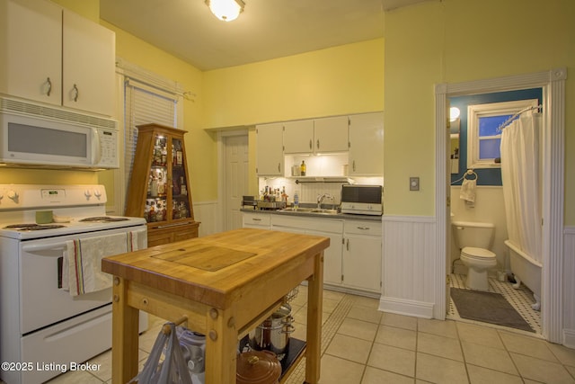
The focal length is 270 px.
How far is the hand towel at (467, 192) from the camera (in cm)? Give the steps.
Edge pixels: (468, 179), (468, 202)
Physical size: about 32.4 cm
Size in pixels = 202 - 179 = 23 px
Distance from the camera = focal length * physical size / size in pixels = 270 * 32.4 / 23 = 380.3 cm
